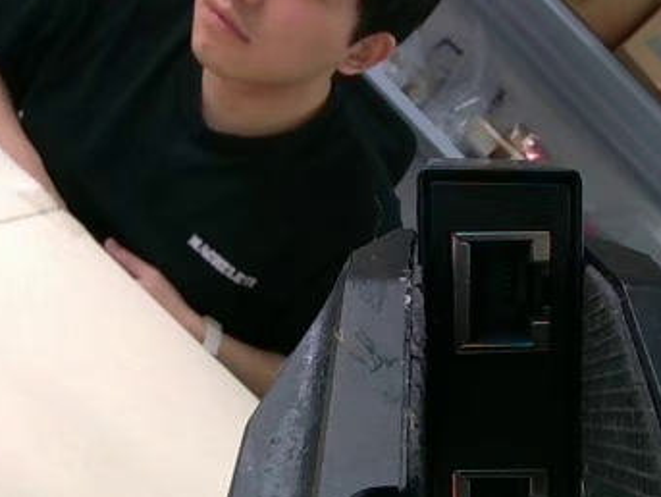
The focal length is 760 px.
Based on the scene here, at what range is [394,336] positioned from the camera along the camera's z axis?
7.2cm

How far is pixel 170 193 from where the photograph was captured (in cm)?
82.3

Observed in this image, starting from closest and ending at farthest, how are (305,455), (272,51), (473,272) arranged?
(305,455), (473,272), (272,51)

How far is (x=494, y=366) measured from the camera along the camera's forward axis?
8.7cm

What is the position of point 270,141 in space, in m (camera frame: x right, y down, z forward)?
(-0.062, -0.113, 0.814)

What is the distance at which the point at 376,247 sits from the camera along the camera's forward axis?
0.09 m

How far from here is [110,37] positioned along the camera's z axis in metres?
0.84

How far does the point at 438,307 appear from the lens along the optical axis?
8.9 centimetres

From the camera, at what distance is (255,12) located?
2.281ft

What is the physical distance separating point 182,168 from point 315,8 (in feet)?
0.77

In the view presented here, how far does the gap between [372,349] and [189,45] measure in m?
0.80

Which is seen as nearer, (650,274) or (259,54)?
(650,274)

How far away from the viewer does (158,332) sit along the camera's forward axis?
0.72 metres

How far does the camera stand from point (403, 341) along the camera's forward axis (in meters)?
0.07

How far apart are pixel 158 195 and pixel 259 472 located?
78.5 cm

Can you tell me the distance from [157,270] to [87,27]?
0.28m

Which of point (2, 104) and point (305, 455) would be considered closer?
point (305, 455)

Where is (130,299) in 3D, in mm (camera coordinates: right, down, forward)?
(-182, 46, 729)

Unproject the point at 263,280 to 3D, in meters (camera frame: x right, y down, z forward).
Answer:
(-0.069, 0.033, 0.826)

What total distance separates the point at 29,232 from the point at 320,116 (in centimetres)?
32.5

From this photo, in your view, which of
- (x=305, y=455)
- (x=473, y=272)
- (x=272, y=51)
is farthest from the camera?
(x=272, y=51)

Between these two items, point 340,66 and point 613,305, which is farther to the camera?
point 340,66

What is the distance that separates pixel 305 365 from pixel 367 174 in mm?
772
